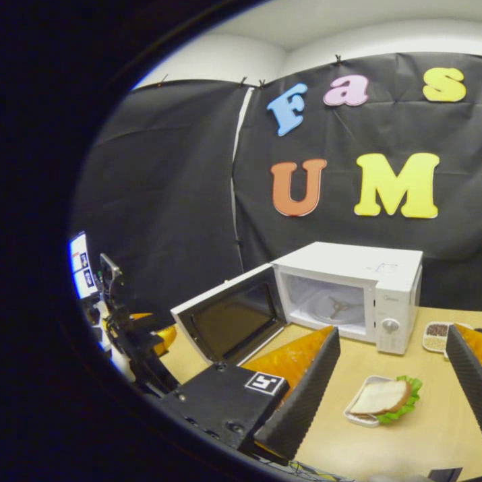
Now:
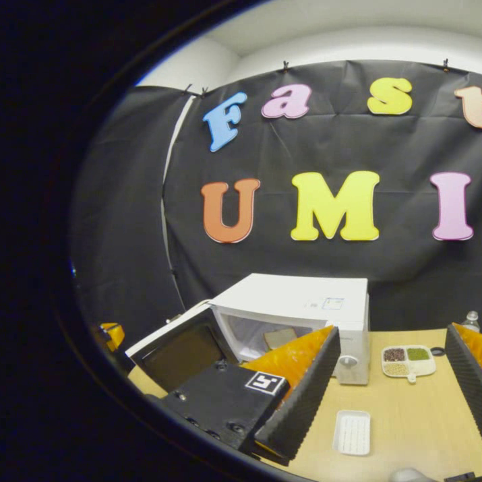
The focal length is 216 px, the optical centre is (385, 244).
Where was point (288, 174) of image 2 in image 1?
[353, 155]
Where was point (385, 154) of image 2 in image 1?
[444, 138]
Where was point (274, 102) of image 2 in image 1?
[335, 92]
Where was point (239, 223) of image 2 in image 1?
[306, 198]
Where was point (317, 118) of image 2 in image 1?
[377, 105]
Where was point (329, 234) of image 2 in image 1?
[391, 211]
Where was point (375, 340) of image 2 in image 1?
[421, 314]
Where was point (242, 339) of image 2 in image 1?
[295, 301]
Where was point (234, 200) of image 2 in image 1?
[302, 178]
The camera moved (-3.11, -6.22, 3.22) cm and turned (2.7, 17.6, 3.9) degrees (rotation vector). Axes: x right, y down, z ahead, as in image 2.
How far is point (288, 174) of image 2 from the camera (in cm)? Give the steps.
In image 1: (353, 155)
Lens distortion: too large to triangulate
Estimated depth ~ 73.0 cm
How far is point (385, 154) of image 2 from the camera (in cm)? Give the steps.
In image 1: (444, 138)
Lens distortion: too large to triangulate
Estimated depth ~ 76.6 cm
